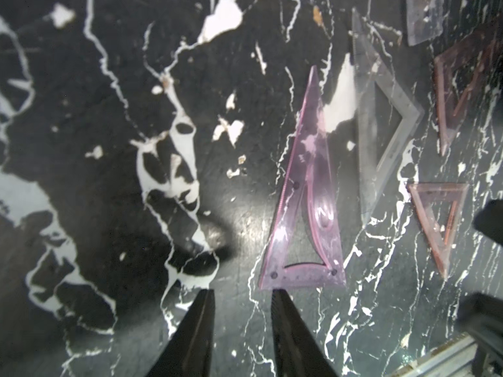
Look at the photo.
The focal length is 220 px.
Would you say the purple set square near x=308, y=203 is less than 100 millimetres from the gripper's fingertips? Write 1 for yes and 0 for no.
Answer:
1
